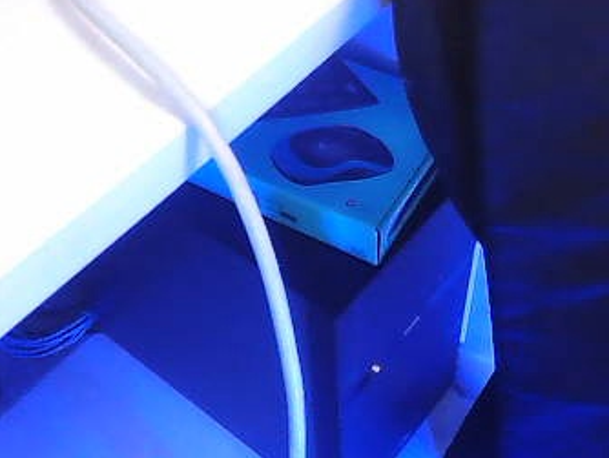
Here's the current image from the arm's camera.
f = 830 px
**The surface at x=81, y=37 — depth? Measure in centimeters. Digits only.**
31.6

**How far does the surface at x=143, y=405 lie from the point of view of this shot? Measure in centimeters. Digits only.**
98.9

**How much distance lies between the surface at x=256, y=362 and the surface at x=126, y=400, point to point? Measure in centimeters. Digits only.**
29.4

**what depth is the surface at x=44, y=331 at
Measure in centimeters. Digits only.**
103.6

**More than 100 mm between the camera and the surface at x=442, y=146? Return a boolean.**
true

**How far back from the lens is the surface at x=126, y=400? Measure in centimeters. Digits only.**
99.4

